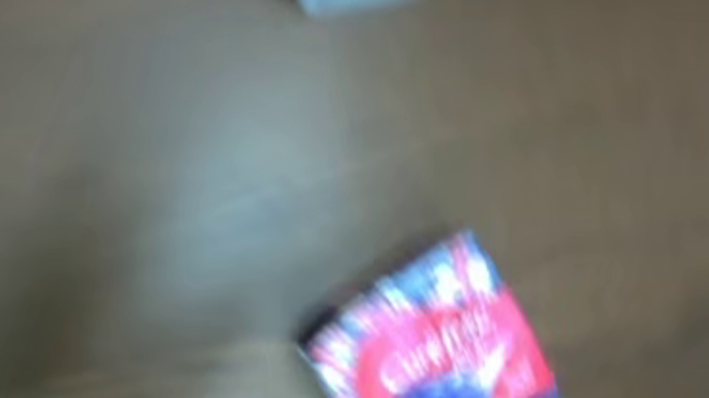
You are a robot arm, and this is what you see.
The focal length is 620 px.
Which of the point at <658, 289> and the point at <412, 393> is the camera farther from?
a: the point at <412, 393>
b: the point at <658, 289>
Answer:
b: the point at <658, 289>
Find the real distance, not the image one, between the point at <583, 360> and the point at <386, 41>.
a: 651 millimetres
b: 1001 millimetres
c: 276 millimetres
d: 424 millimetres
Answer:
c: 276 millimetres
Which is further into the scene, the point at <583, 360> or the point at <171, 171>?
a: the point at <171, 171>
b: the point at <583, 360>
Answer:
b: the point at <583, 360>
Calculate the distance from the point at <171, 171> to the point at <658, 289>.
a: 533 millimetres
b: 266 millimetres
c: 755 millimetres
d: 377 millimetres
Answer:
d: 377 millimetres
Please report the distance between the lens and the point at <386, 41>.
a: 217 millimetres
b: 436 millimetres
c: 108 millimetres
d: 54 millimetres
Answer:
b: 436 millimetres
